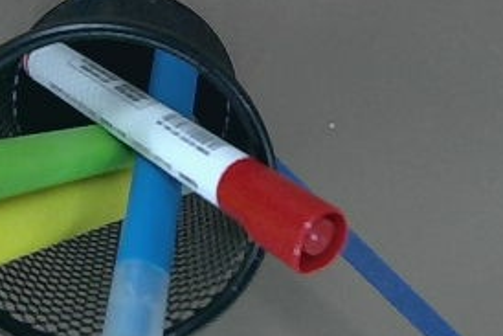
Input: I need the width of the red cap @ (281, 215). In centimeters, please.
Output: 1.6 centimeters
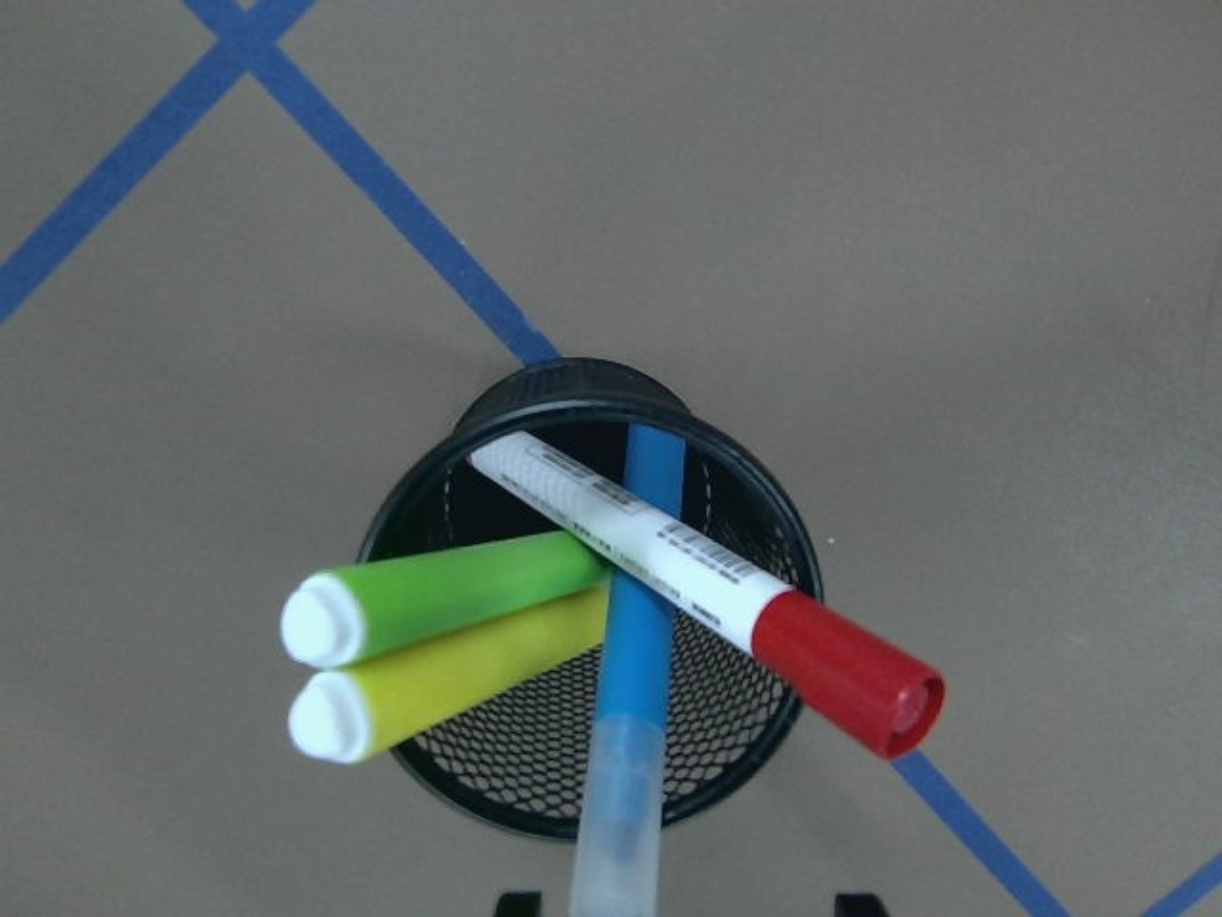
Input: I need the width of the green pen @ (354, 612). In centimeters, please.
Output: 1.4 centimeters
